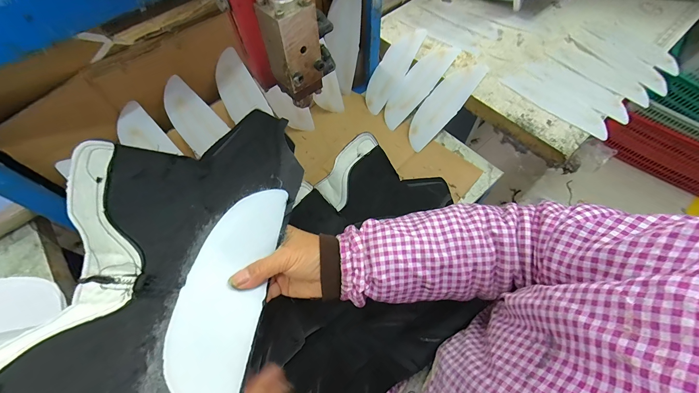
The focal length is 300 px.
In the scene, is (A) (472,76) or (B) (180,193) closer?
(B) (180,193)

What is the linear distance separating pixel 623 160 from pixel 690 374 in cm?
167.5

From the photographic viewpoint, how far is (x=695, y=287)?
0.520 ft

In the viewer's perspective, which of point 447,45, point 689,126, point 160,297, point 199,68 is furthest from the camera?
point 689,126

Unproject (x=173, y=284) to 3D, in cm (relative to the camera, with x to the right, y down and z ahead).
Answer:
(-16.2, 8.1, 27.3)

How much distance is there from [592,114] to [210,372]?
29.32 inches

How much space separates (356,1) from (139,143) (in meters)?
0.476

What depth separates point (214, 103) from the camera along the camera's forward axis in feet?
1.778

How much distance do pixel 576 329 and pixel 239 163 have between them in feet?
1.067

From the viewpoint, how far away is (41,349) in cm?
22.1

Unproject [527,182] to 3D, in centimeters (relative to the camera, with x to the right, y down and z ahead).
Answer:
(81.8, -6.7, 136.1)

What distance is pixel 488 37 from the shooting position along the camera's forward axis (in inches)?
28.72

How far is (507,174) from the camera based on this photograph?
142.2 centimetres

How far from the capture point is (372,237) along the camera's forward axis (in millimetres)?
311

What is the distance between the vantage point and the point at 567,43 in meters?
0.696

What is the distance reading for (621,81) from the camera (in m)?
0.626

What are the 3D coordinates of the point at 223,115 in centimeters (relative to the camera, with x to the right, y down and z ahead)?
(-23.7, -15.3, 55.8)

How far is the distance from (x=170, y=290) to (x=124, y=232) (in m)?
0.070

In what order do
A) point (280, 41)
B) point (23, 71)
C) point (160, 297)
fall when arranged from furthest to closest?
point (23, 71) → point (160, 297) → point (280, 41)

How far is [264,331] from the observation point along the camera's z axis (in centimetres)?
37.0

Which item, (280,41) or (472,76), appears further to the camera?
(472,76)

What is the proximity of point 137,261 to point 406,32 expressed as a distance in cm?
72.4
